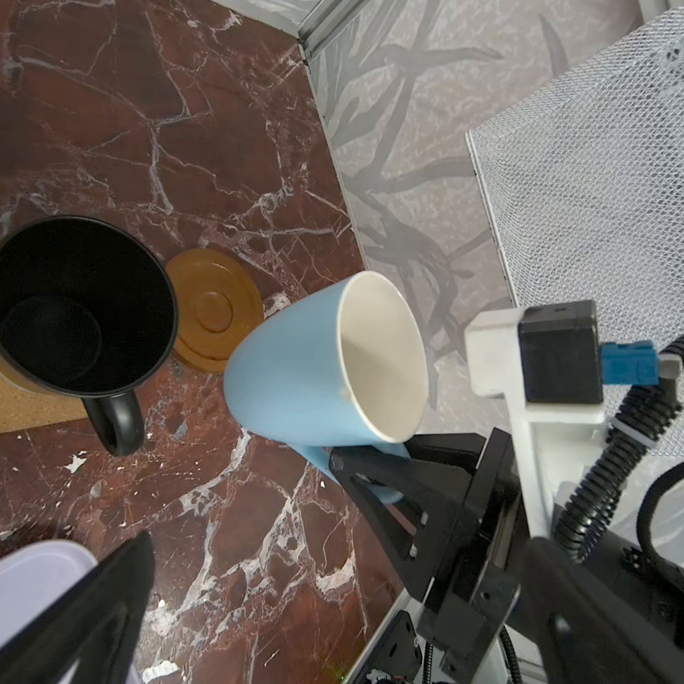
Operator: Locate the light blue cup with one point.
Robot: (311, 366)
Operator: Find a black cup. Give the pixel, then the depth in cm.
Robot: (74, 308), 27.7 cm
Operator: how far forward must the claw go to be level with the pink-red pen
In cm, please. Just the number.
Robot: Not in this picture
Operator: Point to the amber round coaster.
Robot: (214, 308)
